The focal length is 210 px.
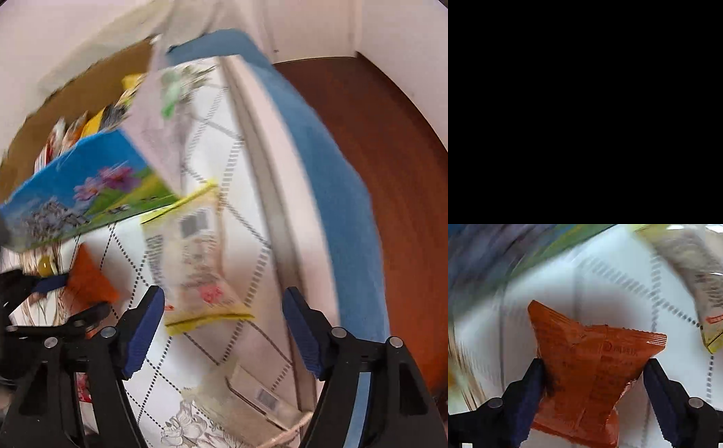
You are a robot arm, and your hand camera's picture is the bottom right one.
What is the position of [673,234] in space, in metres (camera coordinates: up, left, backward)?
(0.074, -0.066, -0.131)

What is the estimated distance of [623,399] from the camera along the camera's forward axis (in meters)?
0.15

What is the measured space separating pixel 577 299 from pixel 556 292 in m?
0.02

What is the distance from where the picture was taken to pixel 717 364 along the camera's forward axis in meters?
0.14

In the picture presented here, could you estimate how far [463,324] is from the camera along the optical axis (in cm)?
15.2

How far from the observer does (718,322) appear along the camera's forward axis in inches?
5.38

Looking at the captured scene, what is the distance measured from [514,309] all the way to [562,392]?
7.2cm

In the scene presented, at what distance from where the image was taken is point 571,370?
11.1cm

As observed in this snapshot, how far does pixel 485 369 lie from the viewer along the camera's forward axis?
0.16m

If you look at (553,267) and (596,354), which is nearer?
(596,354)

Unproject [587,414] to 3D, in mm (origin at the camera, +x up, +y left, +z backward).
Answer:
(-47, -1, -116)

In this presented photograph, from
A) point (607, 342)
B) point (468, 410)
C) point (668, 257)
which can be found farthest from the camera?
point (468, 410)

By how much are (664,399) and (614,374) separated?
3.1cm

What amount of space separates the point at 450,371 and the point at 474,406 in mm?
38

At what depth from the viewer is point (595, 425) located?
0.389ft

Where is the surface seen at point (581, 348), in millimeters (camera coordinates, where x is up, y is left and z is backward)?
(-6, 2, -108)

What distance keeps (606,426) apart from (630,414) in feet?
0.12

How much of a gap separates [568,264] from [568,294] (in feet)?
0.07

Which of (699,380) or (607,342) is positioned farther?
(699,380)

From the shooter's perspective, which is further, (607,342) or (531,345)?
(531,345)

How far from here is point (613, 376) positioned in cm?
10.9

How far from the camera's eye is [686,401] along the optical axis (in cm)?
8.0

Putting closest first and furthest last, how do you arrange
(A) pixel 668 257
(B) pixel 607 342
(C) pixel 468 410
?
(B) pixel 607 342, (A) pixel 668 257, (C) pixel 468 410
